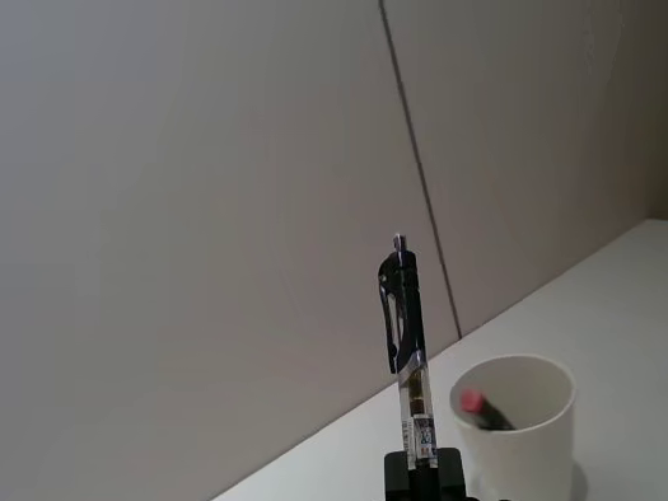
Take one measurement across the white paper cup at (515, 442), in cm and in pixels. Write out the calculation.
True size ≈ 6.9 cm
Endpoints: (464, 441), (571, 444)
Apparent size = √((571 - 464)² + (444 - 441)²) = 107 px
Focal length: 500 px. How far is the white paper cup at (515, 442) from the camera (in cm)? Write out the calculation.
Depth = focal length × true size / apparent size = 500 × 6.9 / 107 = 32.2 cm
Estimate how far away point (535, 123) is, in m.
0.628
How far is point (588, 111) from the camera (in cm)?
67.9
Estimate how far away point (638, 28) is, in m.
0.702
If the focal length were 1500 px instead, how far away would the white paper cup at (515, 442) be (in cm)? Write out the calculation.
Depth = focal length × true size / apparent size = 1500 × 6.9 / 107 = 96.7 cm
